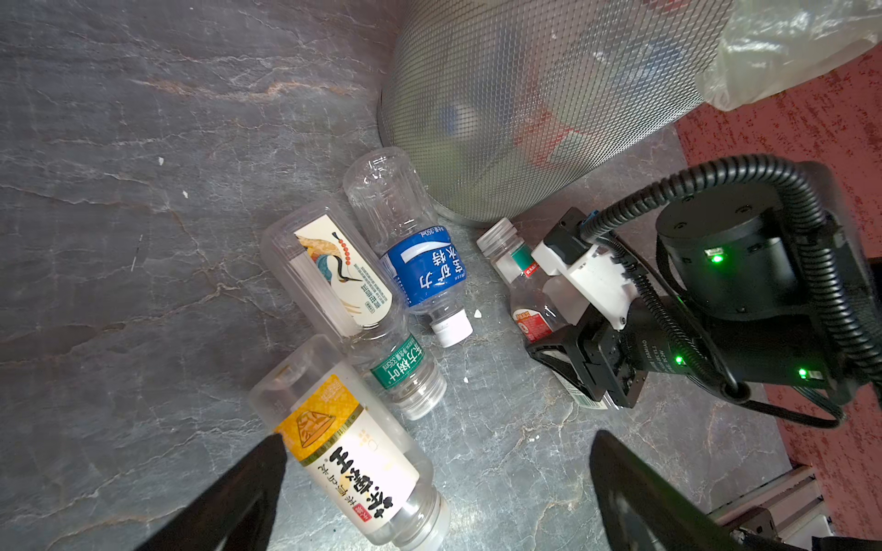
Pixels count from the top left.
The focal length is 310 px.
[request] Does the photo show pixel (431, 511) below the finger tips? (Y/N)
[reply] Y
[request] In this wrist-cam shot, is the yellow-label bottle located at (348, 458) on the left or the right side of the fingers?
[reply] Left
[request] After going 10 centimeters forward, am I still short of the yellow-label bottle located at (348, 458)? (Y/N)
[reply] N
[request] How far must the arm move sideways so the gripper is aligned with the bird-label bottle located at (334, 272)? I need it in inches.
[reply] 2.6 inches left
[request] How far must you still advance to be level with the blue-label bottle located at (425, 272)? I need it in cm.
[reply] About 15.4 centimeters
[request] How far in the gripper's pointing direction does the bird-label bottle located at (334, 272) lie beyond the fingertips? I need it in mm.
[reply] About 126 millimeters
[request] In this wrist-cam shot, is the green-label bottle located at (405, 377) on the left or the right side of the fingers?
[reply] Left
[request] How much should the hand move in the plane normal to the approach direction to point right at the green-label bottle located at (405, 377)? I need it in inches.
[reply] 0.8 inches left and 3.0 inches down
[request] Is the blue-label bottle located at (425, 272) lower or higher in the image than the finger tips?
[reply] Higher
